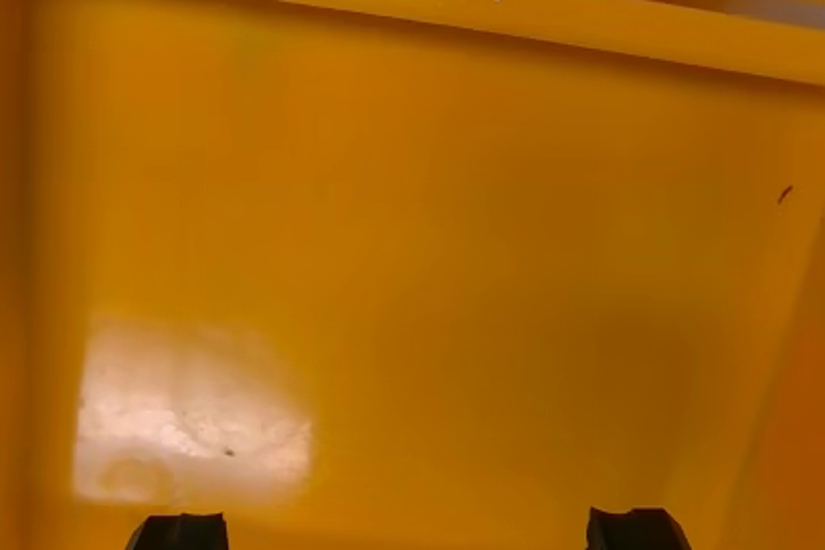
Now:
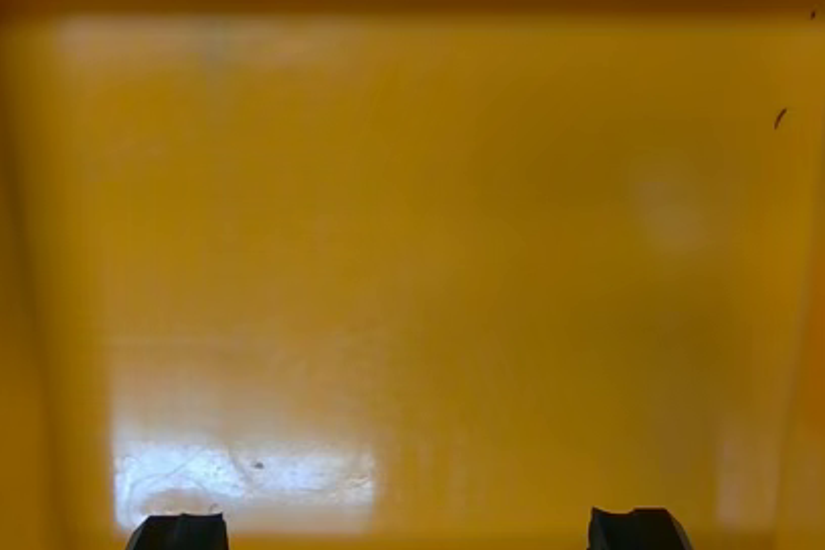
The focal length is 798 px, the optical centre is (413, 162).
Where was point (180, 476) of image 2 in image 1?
[149, 452]
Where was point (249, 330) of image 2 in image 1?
[240, 322]
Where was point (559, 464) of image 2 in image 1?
[518, 488]
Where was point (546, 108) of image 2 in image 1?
[564, 152]
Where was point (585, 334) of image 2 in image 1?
[564, 370]
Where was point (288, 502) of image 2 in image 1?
[251, 490]
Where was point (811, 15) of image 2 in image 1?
out of view
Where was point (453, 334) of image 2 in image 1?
[438, 353]
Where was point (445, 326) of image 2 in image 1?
[432, 345]
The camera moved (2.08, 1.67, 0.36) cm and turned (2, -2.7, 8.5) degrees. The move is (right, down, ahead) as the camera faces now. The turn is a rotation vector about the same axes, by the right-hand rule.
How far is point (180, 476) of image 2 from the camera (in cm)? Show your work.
Match in image 1: (149, 452)
Lens distortion: small
Without the rotation = (149, 452) rotated by (-2, 2.7, -8.5) degrees = (234, 513)
Parallax in x = 234 - 180 = 54 px
Pixels from centre = 234 - 413 = -179 px
Depth = (focal length * move right - pixels from centre * move ahead) / parallax = (798 * 2.08 - (-179) * 0.36) / 54 = (1659.84 - (-64.44)) / 54 = 1724.28 / 54 = 31.9 cm
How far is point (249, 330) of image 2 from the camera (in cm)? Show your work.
Match in image 1: (240, 322)
Lens distortion: small
Without the rotation = (240, 322) rotated by (-2, 2.7, -8.5) degrees = (305, 371)
Parallax in x = 305 - 249 = 56 px
Pixels from centre = 305 - 413 = -108 px
Depth = (focal length * move right - pixels from centre * move ahead) / parallax = (798 * 2.08 - (-108) * 0.36) / 56 = (1659.84 - (-38.88)) / 56 = 1698.72 / 56 = 30.3 cm
